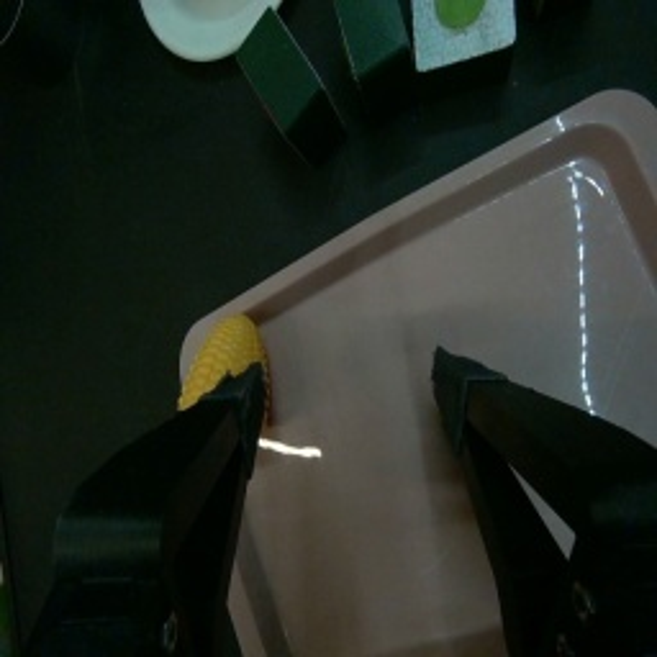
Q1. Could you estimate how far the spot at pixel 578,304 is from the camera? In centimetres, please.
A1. 16.2 cm, roughly.

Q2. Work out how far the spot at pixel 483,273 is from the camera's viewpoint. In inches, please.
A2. About 6.8 in from the camera.

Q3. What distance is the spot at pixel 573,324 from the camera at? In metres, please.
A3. 0.162 m from the camera.

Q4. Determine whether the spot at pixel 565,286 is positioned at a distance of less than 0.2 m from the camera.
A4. Yes.

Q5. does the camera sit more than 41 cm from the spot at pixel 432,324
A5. No.

